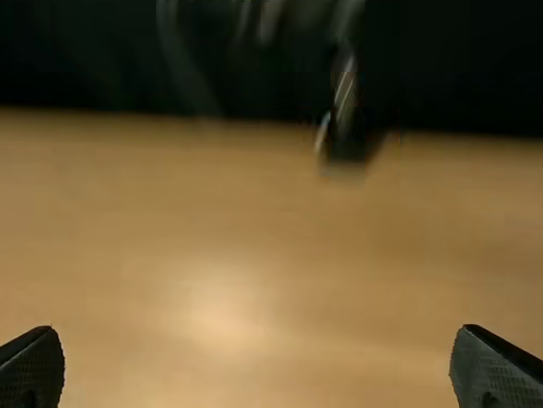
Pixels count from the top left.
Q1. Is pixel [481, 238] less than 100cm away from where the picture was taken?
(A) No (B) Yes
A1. (B)

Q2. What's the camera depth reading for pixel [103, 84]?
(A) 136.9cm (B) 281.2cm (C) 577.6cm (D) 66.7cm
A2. (D)

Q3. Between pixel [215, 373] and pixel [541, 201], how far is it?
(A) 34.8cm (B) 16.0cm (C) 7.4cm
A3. (A)

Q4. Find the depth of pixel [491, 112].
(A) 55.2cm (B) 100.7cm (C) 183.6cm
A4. (A)

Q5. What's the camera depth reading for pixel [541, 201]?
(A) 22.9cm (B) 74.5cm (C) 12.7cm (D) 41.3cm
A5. (D)

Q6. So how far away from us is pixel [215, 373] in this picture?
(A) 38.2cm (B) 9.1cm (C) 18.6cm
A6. (A)

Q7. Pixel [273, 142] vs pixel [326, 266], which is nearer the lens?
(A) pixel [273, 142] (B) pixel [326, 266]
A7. (B)

